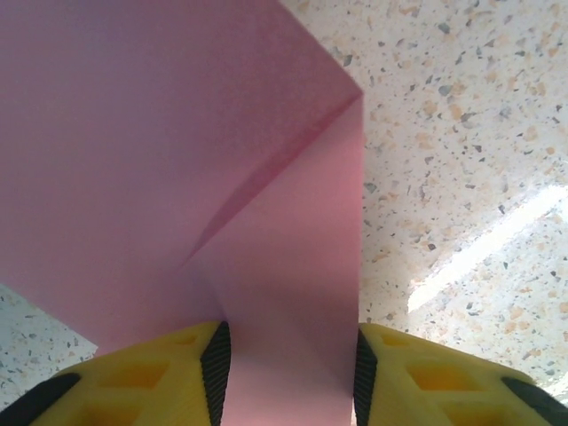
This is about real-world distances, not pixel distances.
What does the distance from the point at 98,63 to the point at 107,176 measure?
34 mm

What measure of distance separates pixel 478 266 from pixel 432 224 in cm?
1.9

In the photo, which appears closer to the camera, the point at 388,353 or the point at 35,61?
the point at 388,353

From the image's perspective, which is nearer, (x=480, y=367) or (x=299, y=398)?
(x=480, y=367)

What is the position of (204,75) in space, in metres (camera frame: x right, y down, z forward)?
(-0.023, -0.039, 0.099)

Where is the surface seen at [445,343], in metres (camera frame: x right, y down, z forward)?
(0.051, 0.041, 0.108)

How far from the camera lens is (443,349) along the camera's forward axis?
7.3cm

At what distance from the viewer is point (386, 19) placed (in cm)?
9.3

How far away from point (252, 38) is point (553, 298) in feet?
0.380

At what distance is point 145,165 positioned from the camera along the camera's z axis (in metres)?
0.107

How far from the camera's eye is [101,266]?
0.116 m

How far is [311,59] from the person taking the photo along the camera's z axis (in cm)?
9.6

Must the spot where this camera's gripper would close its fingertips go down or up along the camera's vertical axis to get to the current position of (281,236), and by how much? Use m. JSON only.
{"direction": "up", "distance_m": 0.027}

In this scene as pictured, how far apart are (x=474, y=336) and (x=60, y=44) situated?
15.4cm

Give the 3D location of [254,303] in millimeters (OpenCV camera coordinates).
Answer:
(-9, 28, 106)

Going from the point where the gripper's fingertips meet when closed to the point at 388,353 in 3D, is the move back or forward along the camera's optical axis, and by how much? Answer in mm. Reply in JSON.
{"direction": "back", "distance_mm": 22}

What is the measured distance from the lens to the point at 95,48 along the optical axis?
10.1cm

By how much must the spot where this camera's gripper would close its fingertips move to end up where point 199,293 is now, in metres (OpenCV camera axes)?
(-0.029, -0.008, 0.018)

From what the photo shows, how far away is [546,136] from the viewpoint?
3.68 inches

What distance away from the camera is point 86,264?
116mm

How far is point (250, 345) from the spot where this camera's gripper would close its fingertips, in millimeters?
23

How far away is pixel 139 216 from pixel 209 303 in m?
0.036

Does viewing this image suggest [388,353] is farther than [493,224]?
No

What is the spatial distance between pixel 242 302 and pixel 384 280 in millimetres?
44

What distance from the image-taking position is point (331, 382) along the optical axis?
111 mm
